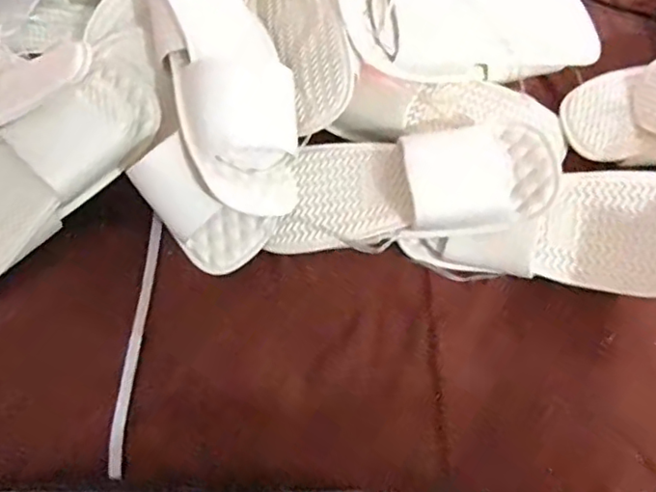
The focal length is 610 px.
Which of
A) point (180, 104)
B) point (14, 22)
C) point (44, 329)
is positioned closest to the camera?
point (180, 104)

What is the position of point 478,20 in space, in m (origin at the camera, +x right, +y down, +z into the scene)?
(0.137, -0.206, 0.560)

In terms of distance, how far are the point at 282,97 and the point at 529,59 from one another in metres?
0.251

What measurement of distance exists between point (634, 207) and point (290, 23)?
34.5 cm

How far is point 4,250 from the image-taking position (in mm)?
494

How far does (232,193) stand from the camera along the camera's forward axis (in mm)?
500

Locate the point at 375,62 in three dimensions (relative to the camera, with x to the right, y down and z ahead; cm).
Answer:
(4.3, -16.6, 55.2)

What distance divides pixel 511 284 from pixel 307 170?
20.8 cm

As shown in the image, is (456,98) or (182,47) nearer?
(182,47)

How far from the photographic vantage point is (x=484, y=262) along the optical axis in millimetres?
508

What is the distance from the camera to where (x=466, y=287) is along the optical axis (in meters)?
0.543

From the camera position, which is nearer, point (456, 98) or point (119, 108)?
point (119, 108)

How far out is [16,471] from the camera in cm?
86.3

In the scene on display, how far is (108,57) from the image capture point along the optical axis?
1.739ft

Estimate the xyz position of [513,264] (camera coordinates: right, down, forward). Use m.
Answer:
(0.153, 0.015, 0.503)

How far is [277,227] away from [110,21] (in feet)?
0.860

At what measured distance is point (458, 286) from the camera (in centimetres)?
54.3

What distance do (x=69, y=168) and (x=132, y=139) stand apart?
57mm

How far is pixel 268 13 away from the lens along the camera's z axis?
0.590 metres

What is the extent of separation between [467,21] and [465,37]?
14mm

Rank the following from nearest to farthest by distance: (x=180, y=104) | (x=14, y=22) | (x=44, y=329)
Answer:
(x=180, y=104), (x=14, y=22), (x=44, y=329)

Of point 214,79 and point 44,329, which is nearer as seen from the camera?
point 214,79

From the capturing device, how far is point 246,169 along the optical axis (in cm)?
50.4
